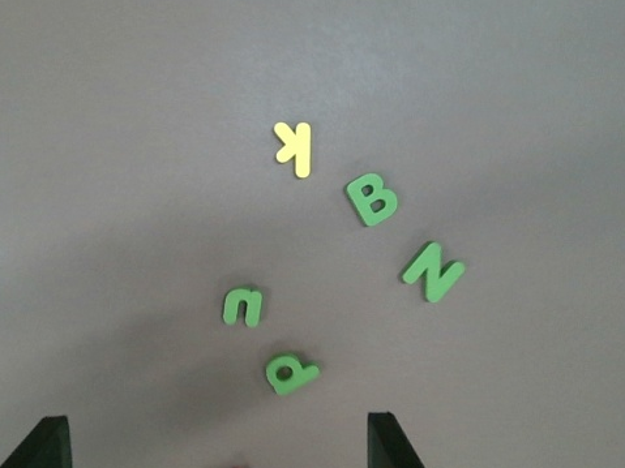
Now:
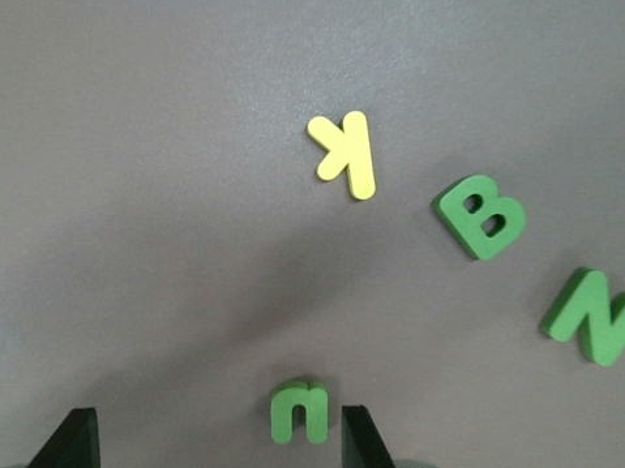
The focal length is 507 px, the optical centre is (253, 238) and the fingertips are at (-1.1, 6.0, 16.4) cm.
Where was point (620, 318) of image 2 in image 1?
[445, 274]
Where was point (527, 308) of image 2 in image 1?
[393, 261]
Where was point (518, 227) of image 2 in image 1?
[392, 209]
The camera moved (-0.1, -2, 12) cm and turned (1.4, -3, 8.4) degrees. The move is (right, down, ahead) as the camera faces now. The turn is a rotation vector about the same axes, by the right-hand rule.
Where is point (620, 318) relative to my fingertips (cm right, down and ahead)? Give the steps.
In image 1: (445, 274)
Lens distortion: small
Without the rotation = (445, 274) rotated by (-1.4, 3, -8.4) degrees = (480, 256)
Parallax in x = 480 − 620 = -140 px
Pixels from centre = 480 − 253 = 227 px
Depth = (focal length × move right − pixels from centre × move ahead) / parallax = (507 × (-0.1) − 227 × 12) / (-140) = (-50.7 − 2724) / (-140) = -2774.7 / (-140) = 19.8 cm
Right of the camera ≈ 14.5 cm
Down from the camera ≈ 3.2 cm
Offset = (right, down, depth) − fingertips = (14.5, 3.2, 19.8) − (-1.1, 6.0, 16.4) = (15.6, -2.8, 3.4) cm
Between the fingers? no
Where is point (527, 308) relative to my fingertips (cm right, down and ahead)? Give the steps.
In image 1: (393, 261)
Lens distortion: small
Without the rotation = (393, 261) rotated by (-1.4, 3, -8.4) degrees = (425, 251)
Parallax in x = 425 − 527 = -102 px
Pixels from centre = 425 − 253 = 172 px
Depth = (focal length × move right − pixels from centre × move ahead) / parallax = (507 × (-0.1) − 172 × 12) / (-102) = (-50.7 − 2064) / (-102) = -2114.7 / (-102) = 20.7 cm
Right of the camera = (x − centre x) × depth / focal length = (527 − 253) × 20.7 / 507 = 11.2 cm
Down from the camera = (y − centre y) × depth / focal length = (308 − 238) × 20.7 / 507 = 2.9 cm
Offset = (right, down, depth) − fingertips = (11.2, 2.9, 20.7) − (-1.1, 6.0, 16.4) = (12.3, -3.1, 4.3) cm
Between the fingers? no
